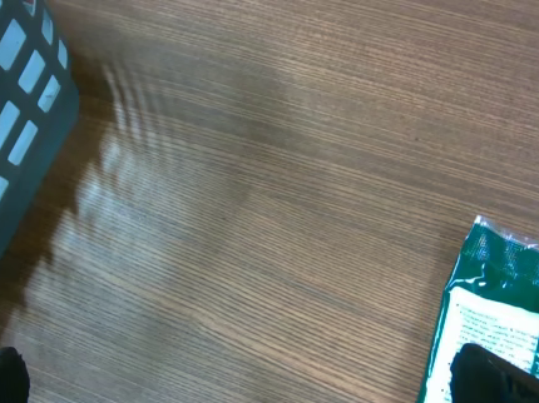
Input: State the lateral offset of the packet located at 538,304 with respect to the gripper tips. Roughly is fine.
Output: About 17 centimeters to the right.
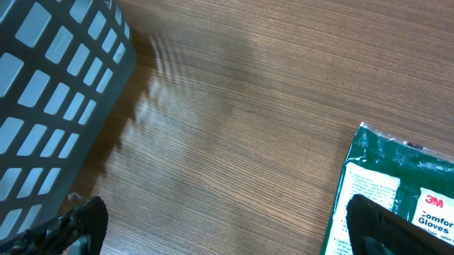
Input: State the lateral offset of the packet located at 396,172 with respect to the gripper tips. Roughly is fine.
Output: About 17 centimeters to the right.
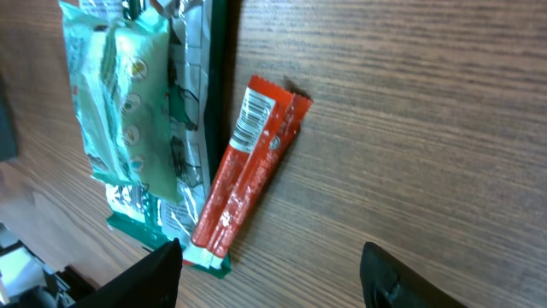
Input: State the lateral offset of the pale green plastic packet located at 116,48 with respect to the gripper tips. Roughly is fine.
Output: About 8 centimeters to the left.
